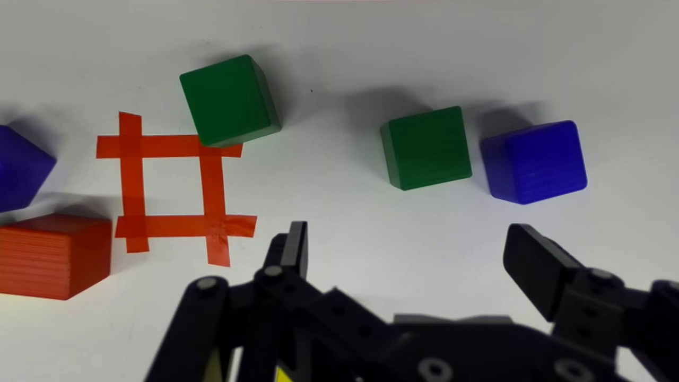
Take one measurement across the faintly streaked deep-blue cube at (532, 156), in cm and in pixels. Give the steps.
True span ≈ 5.1 cm
Edge pixels: (526, 128), (542, 200)
Span in the image = sqrt((542 - 526)^2 + (200 - 128)^2) = 74 px
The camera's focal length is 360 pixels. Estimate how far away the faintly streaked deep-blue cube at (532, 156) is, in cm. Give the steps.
Distance from the camera = focal length * true span / span in the image = 360 * 5.1 / 74 = 24.8 cm
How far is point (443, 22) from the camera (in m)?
0.286
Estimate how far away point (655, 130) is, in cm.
29.6
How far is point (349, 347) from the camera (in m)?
0.080
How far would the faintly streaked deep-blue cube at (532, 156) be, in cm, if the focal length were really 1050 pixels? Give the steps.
Distance from the camera = focal length * true span / span in the image = 1050 * 5.1 / 74 = 72.4 cm
